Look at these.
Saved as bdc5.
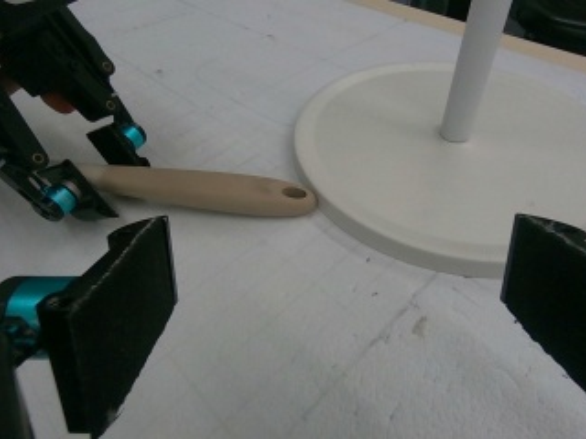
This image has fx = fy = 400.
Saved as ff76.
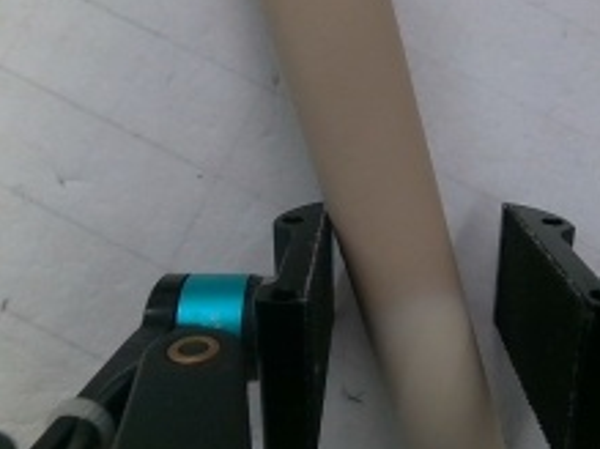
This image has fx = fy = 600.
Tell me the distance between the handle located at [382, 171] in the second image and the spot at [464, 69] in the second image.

1.7 in

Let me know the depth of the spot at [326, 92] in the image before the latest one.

11.6 in

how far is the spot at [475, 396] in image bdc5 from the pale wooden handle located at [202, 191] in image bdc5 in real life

6.3 in

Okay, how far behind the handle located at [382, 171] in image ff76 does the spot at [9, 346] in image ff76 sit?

1.3 in

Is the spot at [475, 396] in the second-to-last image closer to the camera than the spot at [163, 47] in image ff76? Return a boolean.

false

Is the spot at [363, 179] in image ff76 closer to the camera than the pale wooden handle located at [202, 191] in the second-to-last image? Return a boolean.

true

